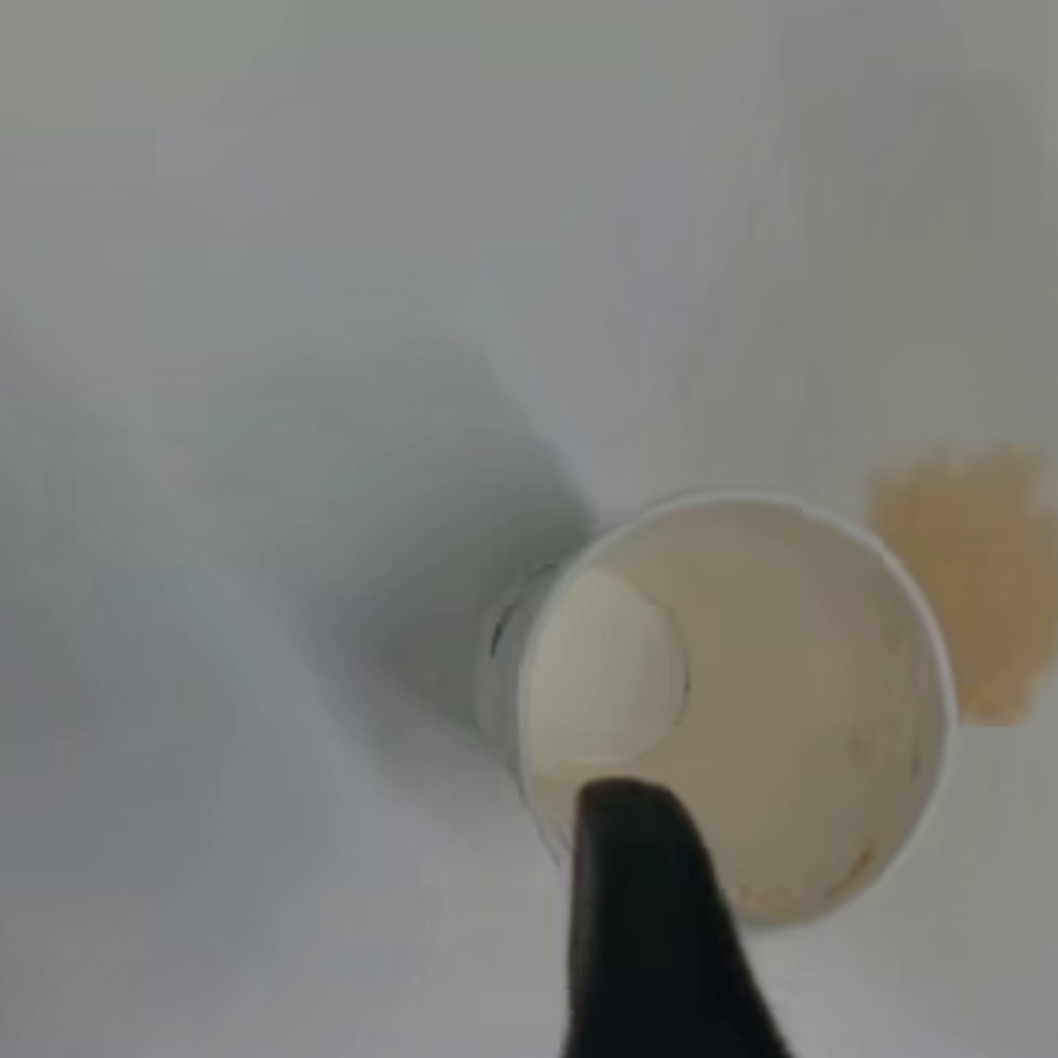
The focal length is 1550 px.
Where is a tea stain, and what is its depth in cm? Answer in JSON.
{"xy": [980, 578], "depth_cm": 43.7}
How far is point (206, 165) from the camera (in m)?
0.41
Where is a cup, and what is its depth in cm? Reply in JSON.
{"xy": [735, 699], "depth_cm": 37.6}
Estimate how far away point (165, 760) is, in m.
0.41
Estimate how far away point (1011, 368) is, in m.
0.44
